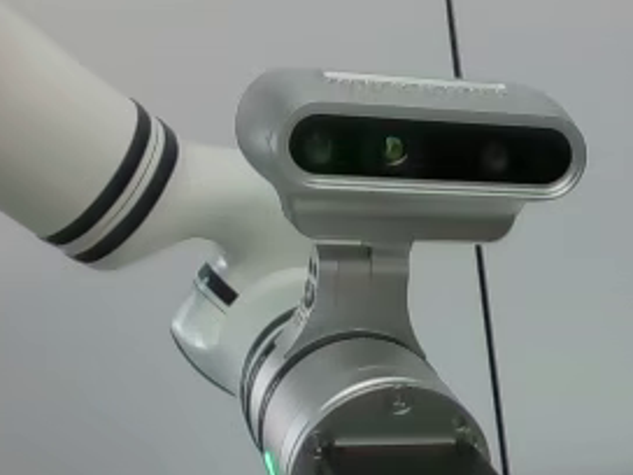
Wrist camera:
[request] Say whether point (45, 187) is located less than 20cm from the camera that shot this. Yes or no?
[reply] no
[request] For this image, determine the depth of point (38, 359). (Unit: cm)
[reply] 83.7
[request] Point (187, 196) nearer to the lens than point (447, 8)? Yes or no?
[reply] yes
